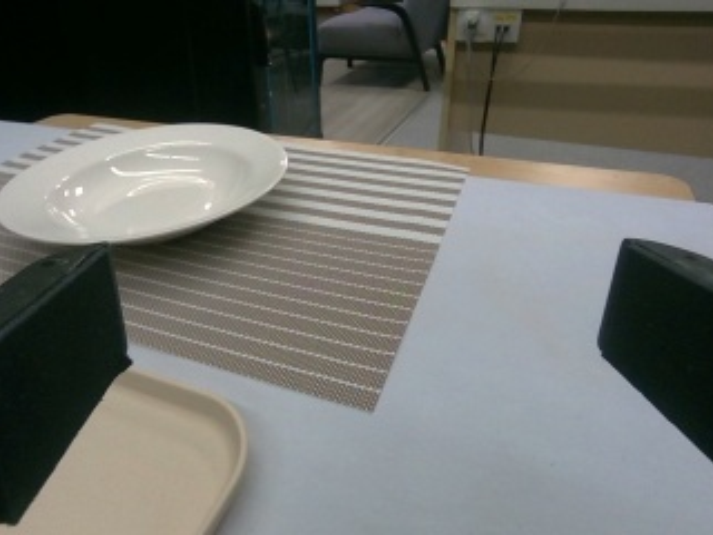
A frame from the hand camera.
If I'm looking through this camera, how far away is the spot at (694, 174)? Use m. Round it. 2.13 m.
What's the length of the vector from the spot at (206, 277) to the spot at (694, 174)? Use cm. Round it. 241 cm.
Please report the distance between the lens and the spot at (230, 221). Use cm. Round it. 37 cm.
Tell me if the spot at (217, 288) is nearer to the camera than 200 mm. No.
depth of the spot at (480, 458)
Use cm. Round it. 20 cm.
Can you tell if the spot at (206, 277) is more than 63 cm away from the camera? No.
